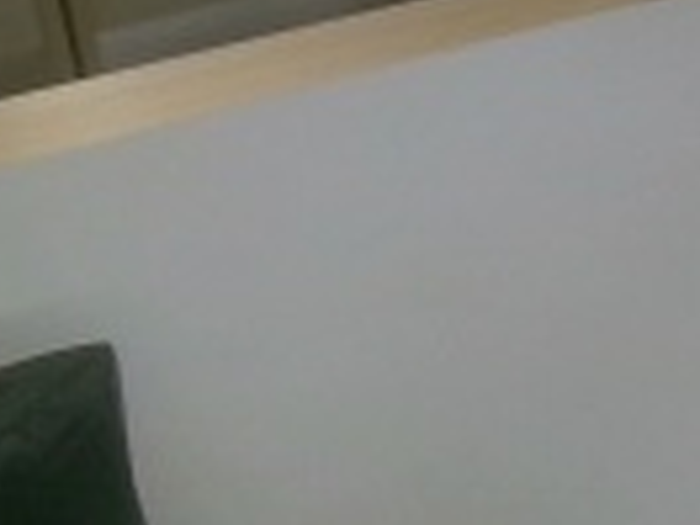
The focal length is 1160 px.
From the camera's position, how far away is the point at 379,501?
0.949ft

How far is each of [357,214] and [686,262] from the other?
0.371ft

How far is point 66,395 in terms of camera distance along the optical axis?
90 millimetres

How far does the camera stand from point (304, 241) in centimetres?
39.1

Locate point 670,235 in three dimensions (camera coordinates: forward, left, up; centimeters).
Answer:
(37.8, -10.8, 0.9)

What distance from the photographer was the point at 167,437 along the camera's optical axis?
1.038ft

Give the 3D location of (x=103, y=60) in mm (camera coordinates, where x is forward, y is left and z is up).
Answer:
(1637, 323, 269)

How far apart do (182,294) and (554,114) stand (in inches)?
6.68

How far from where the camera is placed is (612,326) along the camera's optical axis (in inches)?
13.43

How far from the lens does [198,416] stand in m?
0.322

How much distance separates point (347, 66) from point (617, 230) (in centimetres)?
20.0

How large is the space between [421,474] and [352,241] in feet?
0.370

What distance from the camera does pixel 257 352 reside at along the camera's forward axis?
34.3cm

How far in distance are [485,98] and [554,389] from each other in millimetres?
180

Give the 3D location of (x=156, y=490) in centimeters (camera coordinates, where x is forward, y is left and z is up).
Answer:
(30.0, 4.8, -5.8)

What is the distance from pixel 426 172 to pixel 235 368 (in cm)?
12.2

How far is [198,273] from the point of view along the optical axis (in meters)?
0.380

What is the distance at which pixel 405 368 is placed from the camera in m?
0.332
